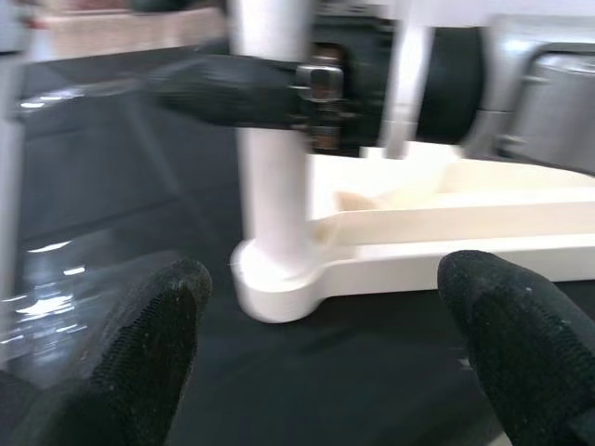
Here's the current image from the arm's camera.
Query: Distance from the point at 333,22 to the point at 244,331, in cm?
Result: around 20.0 cm
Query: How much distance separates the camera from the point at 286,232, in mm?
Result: around 251 mm
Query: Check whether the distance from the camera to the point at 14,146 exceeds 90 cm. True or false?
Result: false
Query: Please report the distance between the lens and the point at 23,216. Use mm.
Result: around 341 mm
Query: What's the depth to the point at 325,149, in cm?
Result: around 16.0 cm
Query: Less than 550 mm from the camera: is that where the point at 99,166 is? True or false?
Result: true
